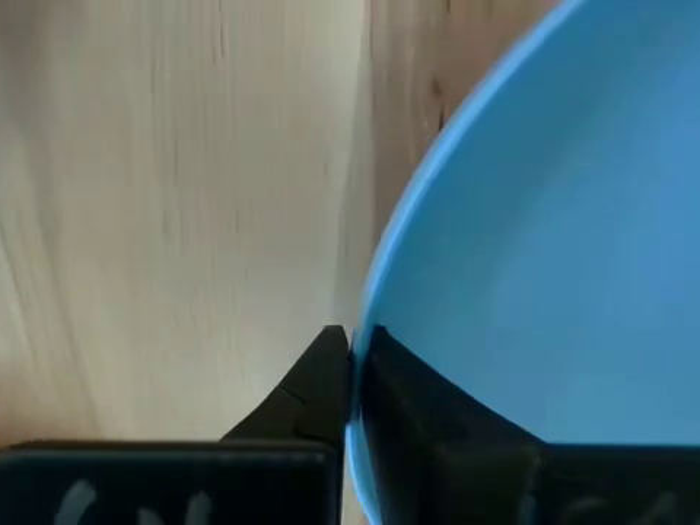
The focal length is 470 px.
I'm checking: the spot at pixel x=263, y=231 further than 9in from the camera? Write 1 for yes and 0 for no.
0

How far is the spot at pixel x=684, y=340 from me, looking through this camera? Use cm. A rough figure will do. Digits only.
15

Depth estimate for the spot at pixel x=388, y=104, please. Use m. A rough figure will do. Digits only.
0.11

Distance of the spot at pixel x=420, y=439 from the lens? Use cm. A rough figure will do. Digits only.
6

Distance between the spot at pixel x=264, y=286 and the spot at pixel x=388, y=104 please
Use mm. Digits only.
53

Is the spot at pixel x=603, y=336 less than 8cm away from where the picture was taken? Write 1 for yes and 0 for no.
0

